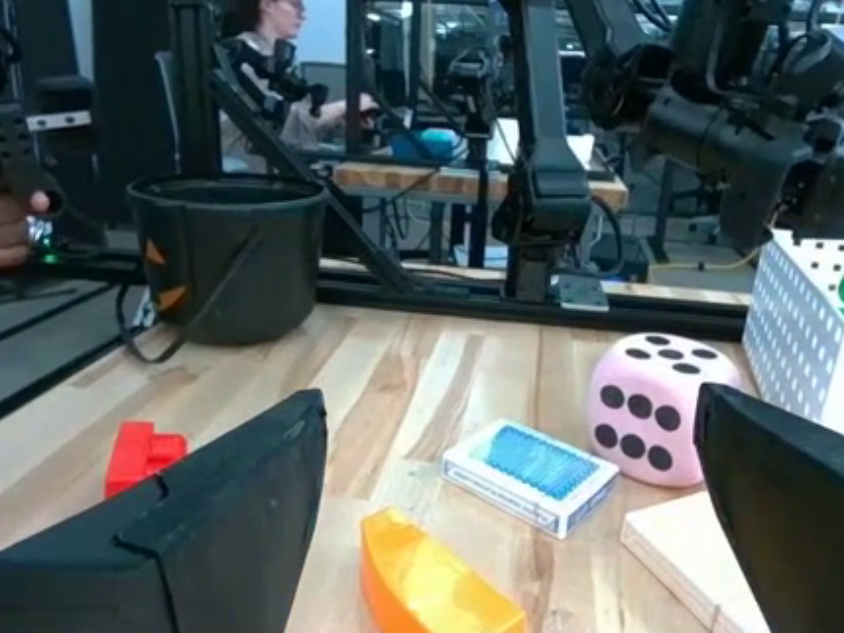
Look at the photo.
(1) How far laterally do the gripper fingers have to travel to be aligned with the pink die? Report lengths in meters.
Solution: right 0.108
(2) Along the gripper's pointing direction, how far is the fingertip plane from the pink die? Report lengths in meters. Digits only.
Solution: 0.269
